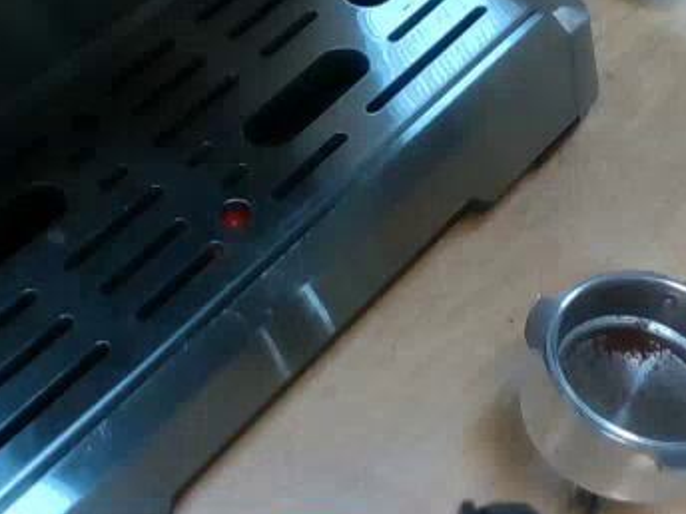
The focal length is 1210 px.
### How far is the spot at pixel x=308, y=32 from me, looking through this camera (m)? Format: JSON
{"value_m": 0.435}

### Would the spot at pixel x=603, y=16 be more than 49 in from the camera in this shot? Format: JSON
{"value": false}

